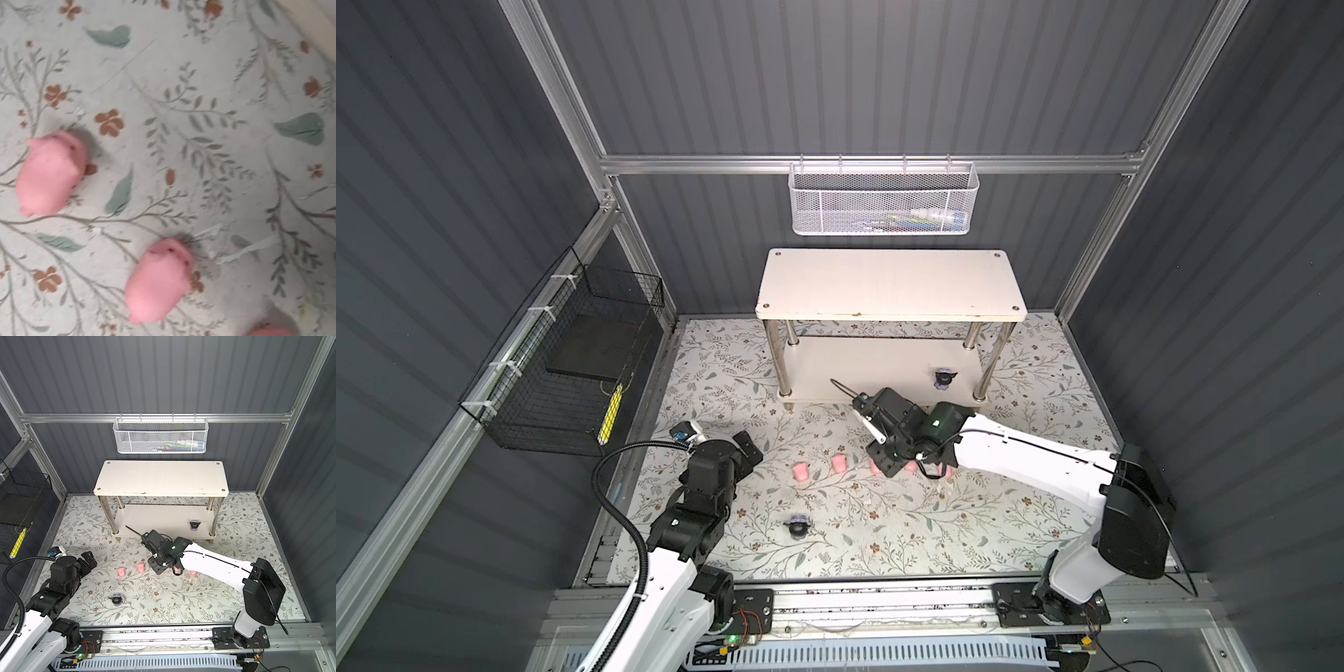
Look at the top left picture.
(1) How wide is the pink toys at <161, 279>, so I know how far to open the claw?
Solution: 3.0 centimetres
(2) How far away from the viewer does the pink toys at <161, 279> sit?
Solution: 19.0 centimetres
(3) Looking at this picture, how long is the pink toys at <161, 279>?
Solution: 4.6 centimetres
